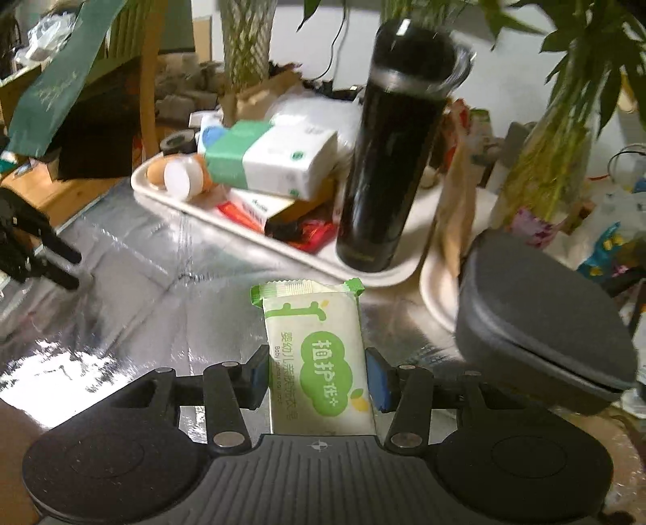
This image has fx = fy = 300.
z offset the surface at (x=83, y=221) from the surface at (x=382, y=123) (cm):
13.6
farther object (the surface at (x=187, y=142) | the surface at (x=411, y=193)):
surface at (x=187, y=142)
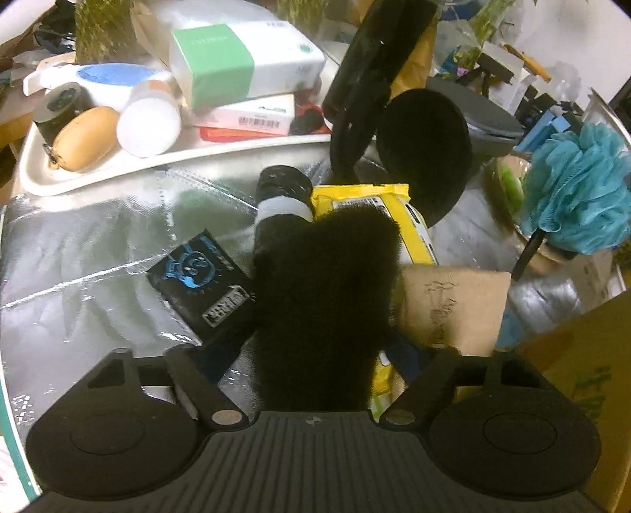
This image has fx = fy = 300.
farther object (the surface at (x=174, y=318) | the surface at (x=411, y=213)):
surface at (x=411, y=213)
